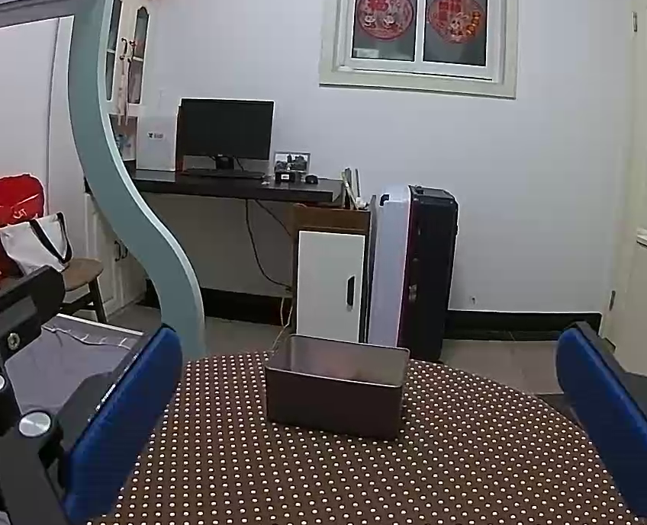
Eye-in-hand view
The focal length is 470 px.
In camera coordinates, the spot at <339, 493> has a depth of 0.39 m.
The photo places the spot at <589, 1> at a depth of 1.97 m.
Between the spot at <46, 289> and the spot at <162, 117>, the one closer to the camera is the spot at <46, 289>.
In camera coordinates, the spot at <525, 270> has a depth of 2.38 m.
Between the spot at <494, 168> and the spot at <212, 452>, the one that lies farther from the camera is the spot at <494, 168>.
